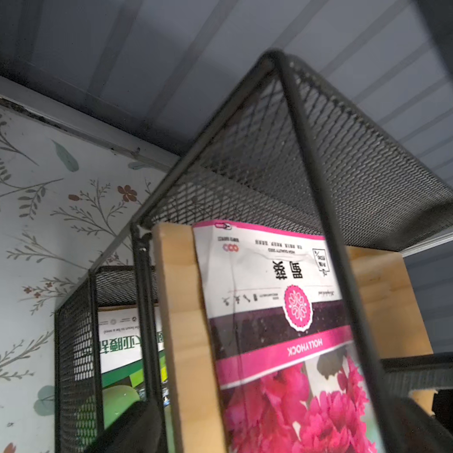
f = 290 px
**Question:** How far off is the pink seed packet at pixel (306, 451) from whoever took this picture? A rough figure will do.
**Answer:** 13 cm

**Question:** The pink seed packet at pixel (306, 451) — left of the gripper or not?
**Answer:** No

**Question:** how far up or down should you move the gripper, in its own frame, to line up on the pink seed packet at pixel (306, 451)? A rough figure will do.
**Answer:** Down by 5 cm

